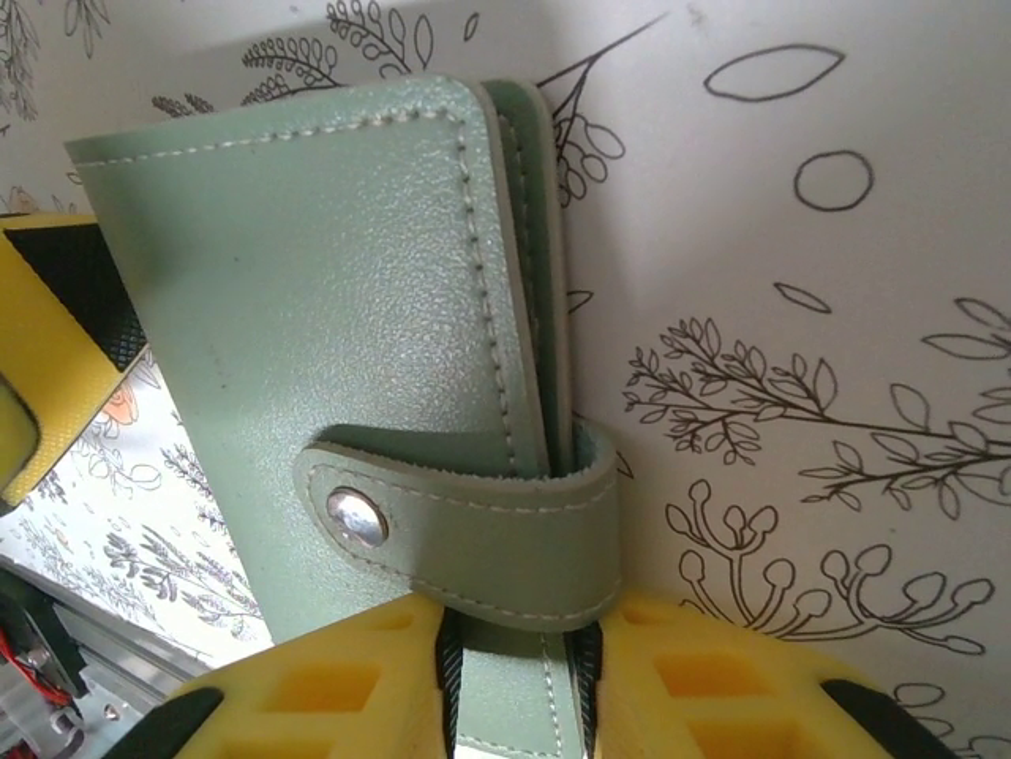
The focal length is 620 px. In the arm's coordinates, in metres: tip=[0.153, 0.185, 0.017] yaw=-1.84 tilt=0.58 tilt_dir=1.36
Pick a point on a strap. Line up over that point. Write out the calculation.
Strap: pixel (511, 552)
Spot straight below the gripper: (518, 614)
Offset right in the picture ≈ 0.005 m
Offset up in the picture ≈ 0.022 m
Picture right, in the arm's axes = (cos(yaw), sin(yaw)) = (cos(-1.84), sin(-1.84)) = (-0.266, -0.964)
Picture up, in the arm's axes = (-sin(yaw), cos(yaw)) = (0.964, -0.266)
Move = offset right × picture right + offset up × picture up = 0.005 × (-0.266, -0.964) + 0.022 × (0.964, -0.266) = (0.020, -0.011) m
New position = tip + move = (0.153, 0.185) + (0.020, -0.011) = (0.173, 0.174) m
Distance to move = √(0.020² + (-0.011)²) = 0.023 m
Lined up already (within 0.02 m)? 0.023 ≥ 0.02, so no
